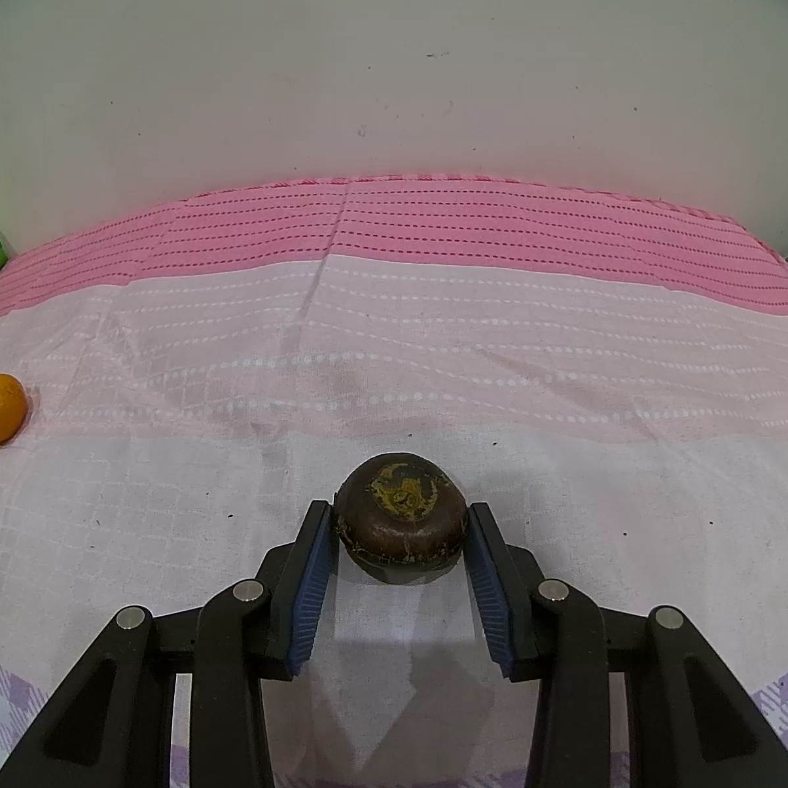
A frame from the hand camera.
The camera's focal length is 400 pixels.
**Question:** Is the dark brown round fruit located at (x=397, y=510) narrow enough to fit between the fingers when they open to 0.6 inches?
**Answer:** no

**Question:** In this wrist-camera shot, is the dark brown round fruit located at (x=397, y=510) to the right or the left of the cloth located at (x=615, y=371)?
**Answer:** left

**Question:** Destination is the dark brown round fruit located at (x=397, y=510). Moving the cloth located at (x=615, y=371) there: closer to the camera or farther from the camera?
**Answer:** closer

**Question:** can you tell me if the dark brown round fruit located at (x=397, y=510) is down or up from the cloth located at (x=615, y=371) in the picture?
**Answer:** down

